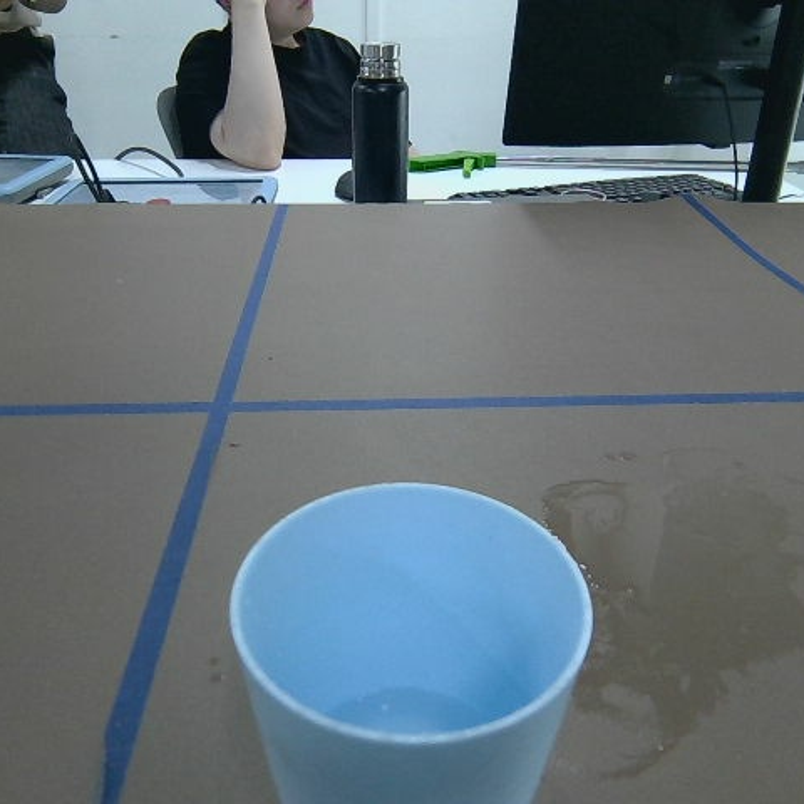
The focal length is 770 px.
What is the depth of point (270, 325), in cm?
50.0
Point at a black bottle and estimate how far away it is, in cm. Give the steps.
Position in the image: (379, 128)
Opposite edges: (352, 123), (407, 123)
Span in the image = 407 - 352 = 55 px
True span ≈ 6.8 cm
Distance from the camera = focal length · true span / span in the image = 770 · 6.8 / 55 = 95.2 cm
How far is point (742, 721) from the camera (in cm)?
23.8
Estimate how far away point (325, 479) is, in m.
0.348
